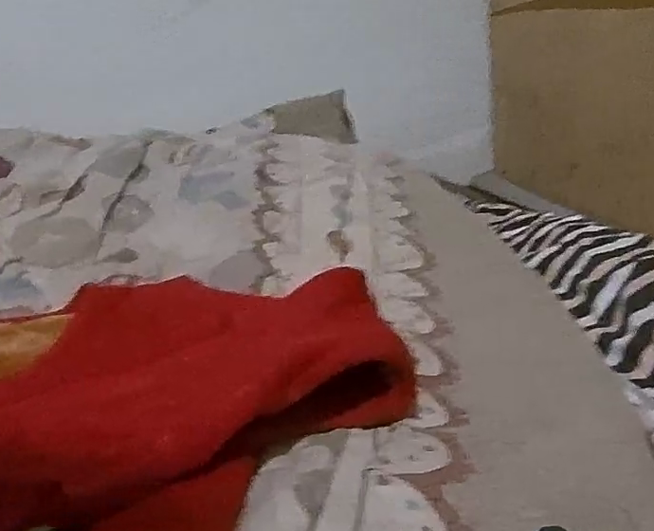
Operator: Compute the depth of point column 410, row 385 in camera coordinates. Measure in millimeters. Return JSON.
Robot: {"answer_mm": 336}
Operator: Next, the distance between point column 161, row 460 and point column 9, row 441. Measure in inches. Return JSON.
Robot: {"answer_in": 3.1}
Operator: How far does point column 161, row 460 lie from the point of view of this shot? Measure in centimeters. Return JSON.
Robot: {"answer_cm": 27.3}
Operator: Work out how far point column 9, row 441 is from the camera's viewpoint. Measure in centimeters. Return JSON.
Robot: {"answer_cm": 29.1}
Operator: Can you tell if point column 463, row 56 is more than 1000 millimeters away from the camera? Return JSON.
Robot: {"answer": true}
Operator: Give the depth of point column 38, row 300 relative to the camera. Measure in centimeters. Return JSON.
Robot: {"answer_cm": 48.4}
